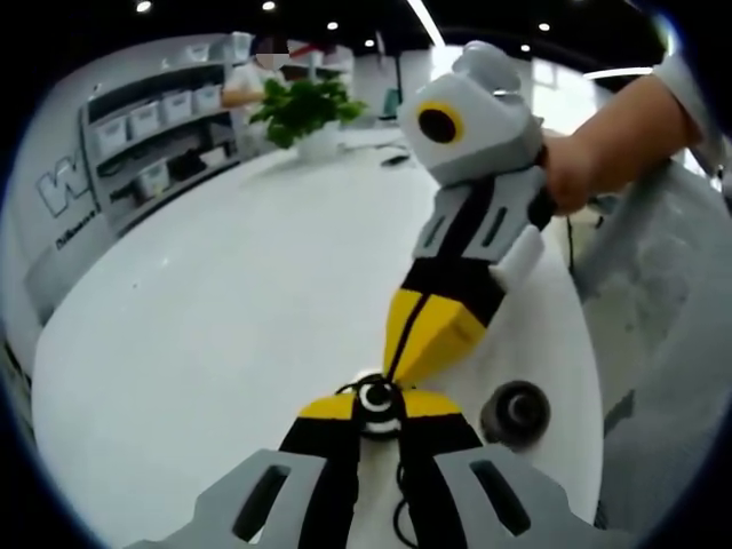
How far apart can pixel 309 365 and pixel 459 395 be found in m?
0.103

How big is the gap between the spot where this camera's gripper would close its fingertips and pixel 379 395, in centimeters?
0.9

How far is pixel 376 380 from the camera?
5.05 inches

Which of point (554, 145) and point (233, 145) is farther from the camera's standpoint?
point (233, 145)

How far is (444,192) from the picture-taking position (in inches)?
6.17

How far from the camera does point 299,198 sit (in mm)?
427

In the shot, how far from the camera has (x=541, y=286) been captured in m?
0.200

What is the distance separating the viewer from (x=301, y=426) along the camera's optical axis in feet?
0.242

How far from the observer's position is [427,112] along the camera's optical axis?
0.106m

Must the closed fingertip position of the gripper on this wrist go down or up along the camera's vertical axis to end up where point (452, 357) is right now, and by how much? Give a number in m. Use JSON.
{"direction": "up", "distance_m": 0.024}

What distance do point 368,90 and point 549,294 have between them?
4.774 meters

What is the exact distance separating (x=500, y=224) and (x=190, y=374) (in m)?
0.243

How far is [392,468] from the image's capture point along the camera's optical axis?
104mm

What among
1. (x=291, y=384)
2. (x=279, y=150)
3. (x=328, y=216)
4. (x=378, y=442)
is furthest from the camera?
(x=279, y=150)

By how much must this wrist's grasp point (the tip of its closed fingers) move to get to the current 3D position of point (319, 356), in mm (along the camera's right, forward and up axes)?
(-42, 51, 4)

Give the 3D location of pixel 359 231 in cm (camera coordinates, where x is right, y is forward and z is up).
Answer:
(-1.6, 30.2, 6.2)

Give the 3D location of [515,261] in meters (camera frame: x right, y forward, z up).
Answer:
(0.060, 0.090, 0.008)

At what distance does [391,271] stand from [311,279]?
7.9cm

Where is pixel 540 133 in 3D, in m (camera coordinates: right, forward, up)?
(0.100, 0.099, 0.089)

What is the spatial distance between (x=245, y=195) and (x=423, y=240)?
1.766 ft

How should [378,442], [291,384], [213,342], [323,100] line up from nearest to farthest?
[378,442] < [291,384] < [213,342] < [323,100]

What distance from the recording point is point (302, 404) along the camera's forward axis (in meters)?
0.137

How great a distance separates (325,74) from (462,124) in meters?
4.167

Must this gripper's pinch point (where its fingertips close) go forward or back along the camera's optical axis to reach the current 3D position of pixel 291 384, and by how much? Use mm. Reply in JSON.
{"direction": "forward", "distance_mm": 33}

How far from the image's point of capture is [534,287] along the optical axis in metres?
0.200

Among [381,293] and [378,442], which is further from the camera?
[381,293]

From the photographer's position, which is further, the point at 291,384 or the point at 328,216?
the point at 328,216
